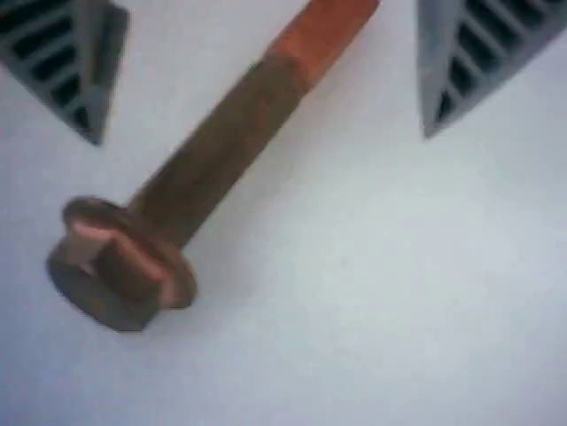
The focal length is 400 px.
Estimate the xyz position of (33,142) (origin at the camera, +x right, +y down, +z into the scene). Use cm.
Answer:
(-7.9, -2.1, 13.3)

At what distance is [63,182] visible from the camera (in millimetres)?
140

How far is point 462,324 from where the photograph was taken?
0.173 meters

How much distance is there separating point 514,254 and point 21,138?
0.599 feet

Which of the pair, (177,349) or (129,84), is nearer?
(129,84)

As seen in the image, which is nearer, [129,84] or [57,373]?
[129,84]

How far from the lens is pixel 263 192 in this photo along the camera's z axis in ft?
0.470

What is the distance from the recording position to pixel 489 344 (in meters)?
0.179

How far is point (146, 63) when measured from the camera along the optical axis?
124 mm

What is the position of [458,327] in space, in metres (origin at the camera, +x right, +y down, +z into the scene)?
(0.079, 0.051, 0.174)

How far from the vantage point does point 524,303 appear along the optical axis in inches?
6.66

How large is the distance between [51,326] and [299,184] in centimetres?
11.8

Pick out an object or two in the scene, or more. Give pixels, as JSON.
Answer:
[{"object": "brown bolt", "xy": [169, 214]}]

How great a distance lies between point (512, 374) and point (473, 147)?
0.117 metres

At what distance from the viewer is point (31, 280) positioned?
15.7 centimetres

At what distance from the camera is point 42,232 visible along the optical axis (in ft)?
0.484

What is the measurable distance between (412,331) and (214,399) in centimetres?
9.5
